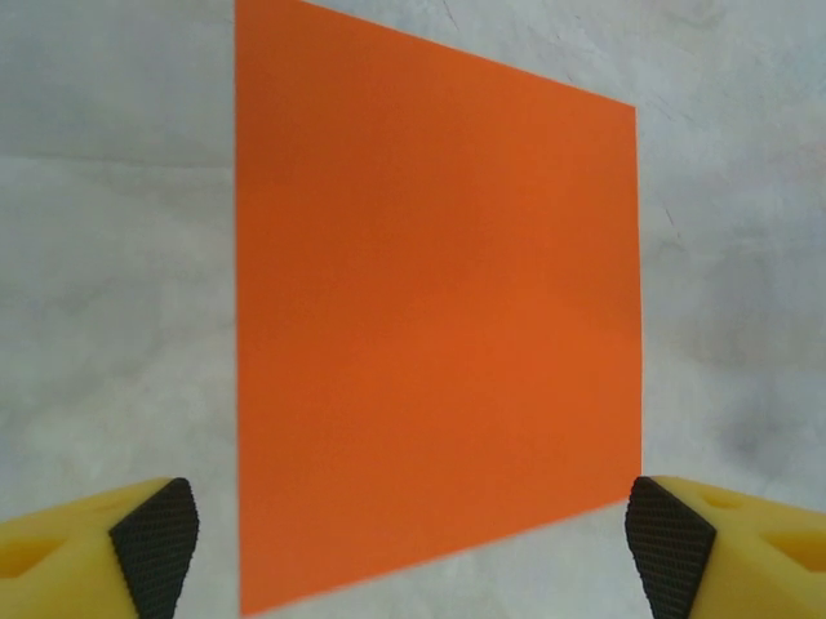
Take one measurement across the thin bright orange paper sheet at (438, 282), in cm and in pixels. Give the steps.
Real span ≈ 18.7 cm
Opposite edges: (437, 45), (441, 554)
Span in the image = √((441 − 437)² + (554 − 45)²) = 509 px
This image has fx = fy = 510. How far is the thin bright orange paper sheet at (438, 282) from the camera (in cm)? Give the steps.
Depth = focal length × real span ÷ span in the image = 510 × 18.7 ÷ 509 = 18.7 cm
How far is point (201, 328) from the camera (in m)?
0.144
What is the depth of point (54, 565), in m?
0.061
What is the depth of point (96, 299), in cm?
13.1
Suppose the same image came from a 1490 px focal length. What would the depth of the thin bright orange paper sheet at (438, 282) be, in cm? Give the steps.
Depth = focal length × real span ÷ span in the image = 1490 × 18.7 ÷ 509 = 54.7 cm
